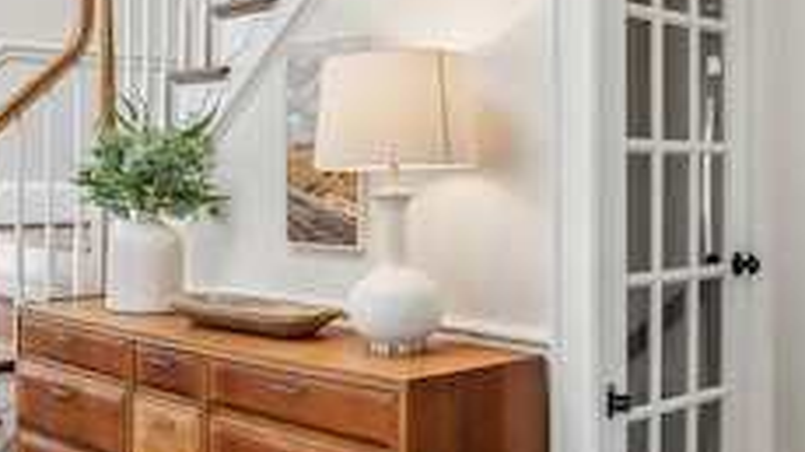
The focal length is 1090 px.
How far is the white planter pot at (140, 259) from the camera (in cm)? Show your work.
Endpoints: (143, 217), (143, 314)
Actual size: about 29.3 cm
Apparent size = 314 - 217 = 97 px
Distance from the camera = focal length * actual size / apparent size = 1090 * 29.3 / 97 = 329.2 cm
